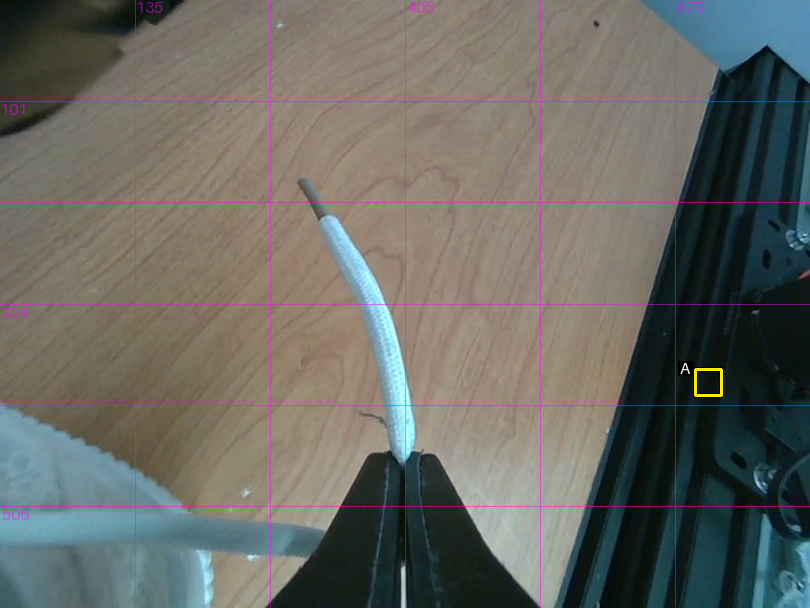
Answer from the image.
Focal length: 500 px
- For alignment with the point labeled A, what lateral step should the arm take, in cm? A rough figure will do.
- 17 cm to the right
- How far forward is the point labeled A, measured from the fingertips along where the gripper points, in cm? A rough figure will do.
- around 16 cm
